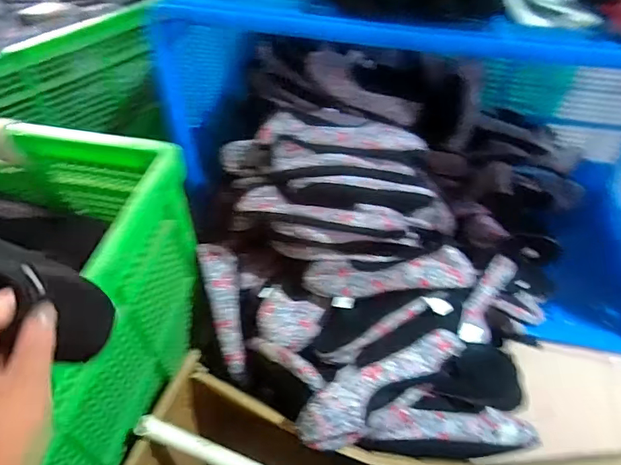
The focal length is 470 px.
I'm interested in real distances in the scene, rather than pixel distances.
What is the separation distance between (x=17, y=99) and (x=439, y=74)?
938mm

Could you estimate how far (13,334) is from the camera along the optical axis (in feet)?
1.01

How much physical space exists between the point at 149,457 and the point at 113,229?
1.061 ft

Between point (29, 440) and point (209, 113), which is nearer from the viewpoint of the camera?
point (29, 440)

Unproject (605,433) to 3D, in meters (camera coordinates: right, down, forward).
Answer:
(0.593, 0.405, 0.941)

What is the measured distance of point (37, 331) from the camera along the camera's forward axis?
0.32 meters

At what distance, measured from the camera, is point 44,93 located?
100.1 cm

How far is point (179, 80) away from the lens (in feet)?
2.64

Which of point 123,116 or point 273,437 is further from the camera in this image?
point 123,116

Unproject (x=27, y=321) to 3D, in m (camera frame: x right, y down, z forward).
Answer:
(-0.190, 0.060, 0.315)

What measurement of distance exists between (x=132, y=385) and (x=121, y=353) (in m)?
0.07

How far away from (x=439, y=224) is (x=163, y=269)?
1.755 feet

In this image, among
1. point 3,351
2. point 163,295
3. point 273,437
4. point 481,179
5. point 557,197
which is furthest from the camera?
point 557,197

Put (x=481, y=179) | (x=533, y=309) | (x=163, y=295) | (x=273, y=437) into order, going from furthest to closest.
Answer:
1. (x=481, y=179)
2. (x=533, y=309)
3. (x=273, y=437)
4. (x=163, y=295)

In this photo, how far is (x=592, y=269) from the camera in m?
1.17

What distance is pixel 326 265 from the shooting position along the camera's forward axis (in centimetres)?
77.1

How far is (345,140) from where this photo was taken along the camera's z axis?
73.2 cm

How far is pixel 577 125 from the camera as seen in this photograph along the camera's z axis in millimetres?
1312

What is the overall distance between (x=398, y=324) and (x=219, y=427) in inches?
14.91

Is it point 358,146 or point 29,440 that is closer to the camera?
point 29,440

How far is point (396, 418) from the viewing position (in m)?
0.64

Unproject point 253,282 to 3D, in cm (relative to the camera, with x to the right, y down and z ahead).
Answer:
(-10.2, 9.0, 84.1)

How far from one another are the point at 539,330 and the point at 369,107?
65.8 centimetres
